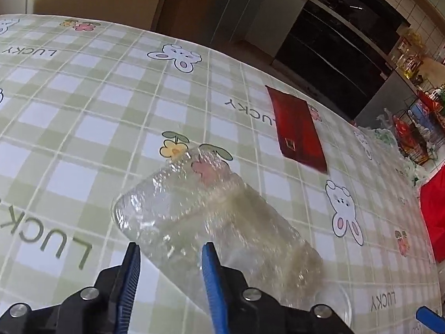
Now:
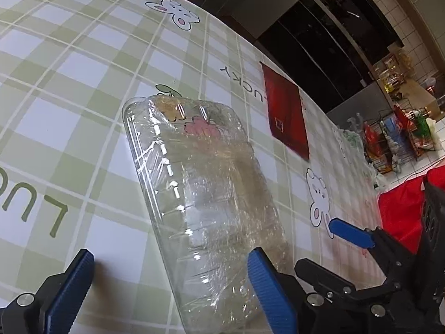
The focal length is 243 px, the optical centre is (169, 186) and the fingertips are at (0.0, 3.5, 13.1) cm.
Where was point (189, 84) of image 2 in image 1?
[193, 125]
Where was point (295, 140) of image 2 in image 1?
[309, 155]
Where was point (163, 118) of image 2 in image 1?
[170, 163]
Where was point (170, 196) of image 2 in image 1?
[178, 232]
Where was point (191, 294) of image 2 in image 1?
[203, 311]
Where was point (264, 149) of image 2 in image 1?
[275, 171]
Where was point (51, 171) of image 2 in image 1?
[77, 218]
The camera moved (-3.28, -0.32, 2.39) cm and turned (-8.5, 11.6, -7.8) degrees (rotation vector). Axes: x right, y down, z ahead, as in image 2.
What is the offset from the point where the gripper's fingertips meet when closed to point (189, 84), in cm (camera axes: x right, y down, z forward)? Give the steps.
Match in image 1: (193, 125)
Lens distortion: small
Corrected for the turn = (193, 125) rotated by (8.5, -11.6, 7.8) degrees = (155, 86)
Shift in x = 155 - 189 = -34 px
Pixels from centre = 155 - 169 = -14 px
Depth = (focal length * move right - pixels from centre * move ahead) / shift = (243 * (-3.28) - (-14) * 2.39) / (-34) = (-797.04 - (-33.46)) / (-34) = -763.58 / (-34) = 22.5 cm
Right of the camera ~ 1.9 cm
Down from the camera ~ -10.0 cm
From the fingertips = (right, down, depth) - fingertips = (1.9, -10.0, 22.5) - (0.0, 3.5, 13.1) = (1.9, -13.5, 9.4) cm
Would closing now pinch that exact spot? no
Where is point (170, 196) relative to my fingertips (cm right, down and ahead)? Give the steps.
Match in image 1: (178, 232)
Lens distortion: small
Corrected for the turn = (178, 232) rotated by (8.5, -11.6, 7.8) degrees = (125, 193)
Shift in x = 125 - 170 = -45 px
Pixels from centre = 125 - 169 = -44 px
Depth = (focal length * move right - pixels from centre * move ahead) / shift = (243 * (-3.28) - (-44) * 2.39) / (-45) = (-797.04 - (-105.16)) / (-45) = -691.88 / (-45) = 15.4 cm
Right of the camera = (x - centre x) * depth / focal length = (170 - 169) * 15.4 / 243 = 0.1 cm
Down from the camera = (y - centre y) * depth / focal length = (196 - 186) * 15.4 / 243 = 0.6 cm
From the fingertips = (right, down, depth) - fingertips = (0.1, 0.6, 15.4) - (0.0, 3.5, 13.1) = (0.1, -2.9, 2.3) cm
Would closing now pinch that exact spot? no
